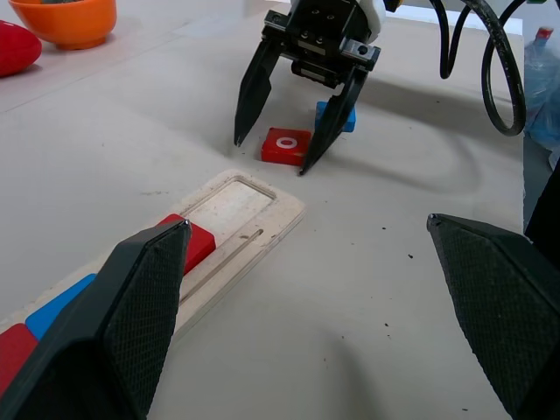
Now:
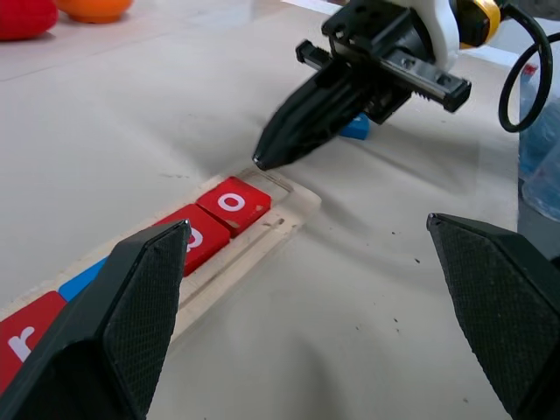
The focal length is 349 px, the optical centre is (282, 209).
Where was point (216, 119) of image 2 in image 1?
[199, 131]
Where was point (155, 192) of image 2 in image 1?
[135, 211]
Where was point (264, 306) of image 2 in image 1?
[245, 321]
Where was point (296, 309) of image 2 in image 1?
[279, 321]
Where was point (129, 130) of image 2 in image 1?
[111, 152]
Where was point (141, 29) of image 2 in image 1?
[126, 50]
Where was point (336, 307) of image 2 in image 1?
[322, 316]
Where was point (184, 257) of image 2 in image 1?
on the gripper
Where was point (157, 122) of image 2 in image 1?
[139, 141]
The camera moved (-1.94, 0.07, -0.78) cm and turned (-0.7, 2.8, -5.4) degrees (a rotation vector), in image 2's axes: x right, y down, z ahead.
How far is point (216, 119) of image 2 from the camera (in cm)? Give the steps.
Match in image 1: (199, 131)
Lens distortion: small
Without the rotation = (199, 131) rotated by (0.7, -2.8, 5.4) degrees = (189, 117)
Parallax in x = 189 − 216 = -27 px
Pixels from centre = 189 − 282 = -93 px
Depth = (focal length × move right − pixels from centre × move ahead) ÷ parallax = (349 × (-1.94) − (-93) × (-0.78)) ÷ (-27) = (-677.06 − 72.54) ÷ (-27) = -749.6 ÷ (-27) = 27.8 cm
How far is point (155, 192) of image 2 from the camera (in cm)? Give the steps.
Match in image 1: (135, 211)
Lens distortion: small
Without the rotation = (135, 211) rotated by (0.7, -2.8, 5.4) degrees = (115, 192)
Parallax in x = 115 − 155 = -40 px
Pixels from centre = 115 − 282 = -167 px
Depth = (focal length × move right − pixels from centre × move ahead) ÷ parallax = (349 × (-1.94) − (-167) × (-0.78)) ÷ (-40) = (-677.06 − 130.26) ÷ (-40) = -807.32 ÷ (-40) = 20.2 cm
